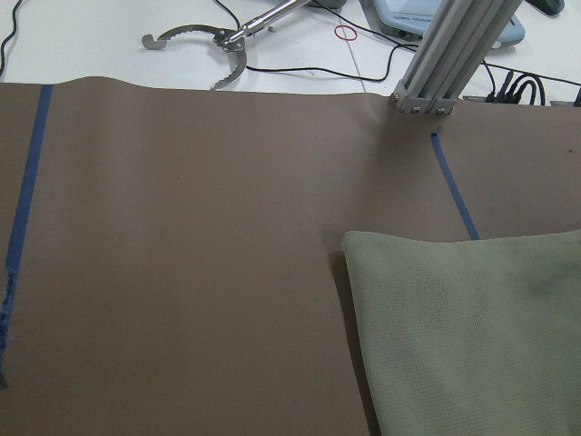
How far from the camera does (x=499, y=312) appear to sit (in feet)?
1.216

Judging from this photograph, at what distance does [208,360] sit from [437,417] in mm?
172

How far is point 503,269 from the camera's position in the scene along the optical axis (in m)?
0.397

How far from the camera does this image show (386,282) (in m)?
0.361

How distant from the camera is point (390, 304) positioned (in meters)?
0.351

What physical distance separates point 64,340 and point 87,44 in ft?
1.545

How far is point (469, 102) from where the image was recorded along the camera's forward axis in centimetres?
52.2

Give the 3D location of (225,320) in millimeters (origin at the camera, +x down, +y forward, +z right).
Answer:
(76, 320, -50)

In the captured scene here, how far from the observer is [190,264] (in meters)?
0.338

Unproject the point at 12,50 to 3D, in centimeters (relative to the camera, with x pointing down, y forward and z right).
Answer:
(-22.9, 56.5, -37.6)

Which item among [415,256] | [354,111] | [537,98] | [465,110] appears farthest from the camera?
[537,98]

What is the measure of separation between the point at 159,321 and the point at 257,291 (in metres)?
0.077

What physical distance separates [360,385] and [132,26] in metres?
0.601

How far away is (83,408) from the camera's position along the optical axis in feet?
0.888

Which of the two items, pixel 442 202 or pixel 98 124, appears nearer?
pixel 98 124

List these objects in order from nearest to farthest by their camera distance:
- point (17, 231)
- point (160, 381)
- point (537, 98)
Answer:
point (160, 381) < point (17, 231) < point (537, 98)

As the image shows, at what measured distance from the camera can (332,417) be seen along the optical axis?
0.977 ft

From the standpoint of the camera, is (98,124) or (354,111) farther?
(354,111)

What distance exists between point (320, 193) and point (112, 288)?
0.200 metres

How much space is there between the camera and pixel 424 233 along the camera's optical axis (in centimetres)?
40.2

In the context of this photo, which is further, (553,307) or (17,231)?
(553,307)

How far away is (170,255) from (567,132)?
50.6cm

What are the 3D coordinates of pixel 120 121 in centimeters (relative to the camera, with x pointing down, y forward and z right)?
(-9.4, 40.1, -16.2)
